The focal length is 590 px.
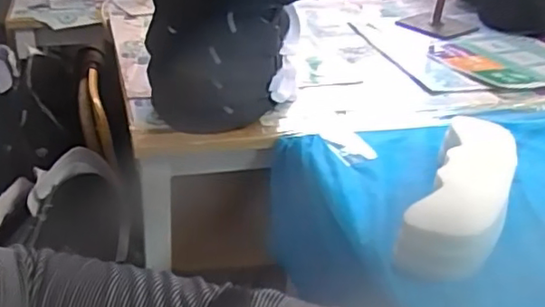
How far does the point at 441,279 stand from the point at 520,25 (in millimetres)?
899

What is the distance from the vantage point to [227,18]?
699 mm

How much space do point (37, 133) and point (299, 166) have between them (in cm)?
42.3

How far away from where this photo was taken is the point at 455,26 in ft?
4.35

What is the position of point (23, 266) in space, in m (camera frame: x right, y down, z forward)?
(-0.160, 0.073, 0.368)

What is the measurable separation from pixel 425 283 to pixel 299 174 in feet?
0.90

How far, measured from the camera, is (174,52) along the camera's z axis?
0.73m

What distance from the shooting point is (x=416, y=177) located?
73.6cm

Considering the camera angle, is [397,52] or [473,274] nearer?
[473,274]

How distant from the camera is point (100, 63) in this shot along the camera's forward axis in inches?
42.88

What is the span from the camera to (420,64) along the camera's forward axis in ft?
3.61

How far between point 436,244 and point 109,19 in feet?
2.90

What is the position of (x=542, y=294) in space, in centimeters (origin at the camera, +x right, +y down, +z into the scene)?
(24.6, 13.0, 57.3)

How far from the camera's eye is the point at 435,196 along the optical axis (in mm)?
607

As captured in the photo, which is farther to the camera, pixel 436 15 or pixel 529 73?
pixel 436 15

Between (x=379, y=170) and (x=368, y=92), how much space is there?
0.848 ft

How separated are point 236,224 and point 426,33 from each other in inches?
24.42

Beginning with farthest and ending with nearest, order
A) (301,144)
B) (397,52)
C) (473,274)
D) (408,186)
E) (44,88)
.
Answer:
(397,52)
(44,88)
(301,144)
(408,186)
(473,274)

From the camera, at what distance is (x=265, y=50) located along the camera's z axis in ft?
2.59

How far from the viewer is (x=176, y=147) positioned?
0.80 m

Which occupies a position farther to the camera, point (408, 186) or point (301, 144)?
point (301, 144)

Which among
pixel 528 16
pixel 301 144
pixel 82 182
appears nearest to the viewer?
pixel 301 144

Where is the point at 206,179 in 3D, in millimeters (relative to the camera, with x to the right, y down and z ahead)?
(-102, 41, 912)
